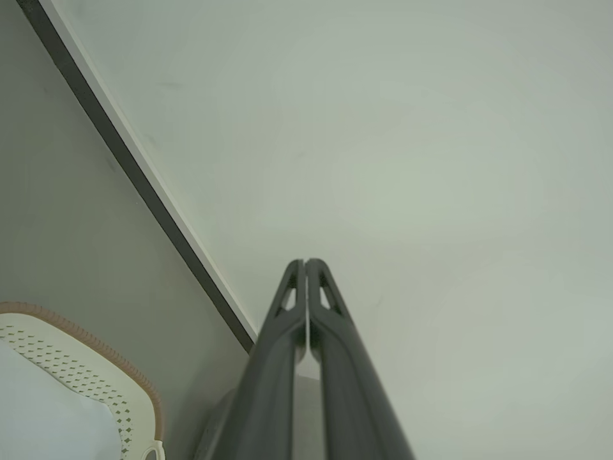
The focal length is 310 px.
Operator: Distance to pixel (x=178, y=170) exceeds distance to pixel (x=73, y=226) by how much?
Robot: 13.2 centimetres.
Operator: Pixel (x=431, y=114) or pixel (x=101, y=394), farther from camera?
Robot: Pixel (x=431, y=114).
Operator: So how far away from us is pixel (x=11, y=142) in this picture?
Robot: 46.2 centimetres.
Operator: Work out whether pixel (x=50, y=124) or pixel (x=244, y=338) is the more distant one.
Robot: Pixel (x=244, y=338).
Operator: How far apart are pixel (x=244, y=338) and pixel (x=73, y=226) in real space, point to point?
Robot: 55.5 centimetres.
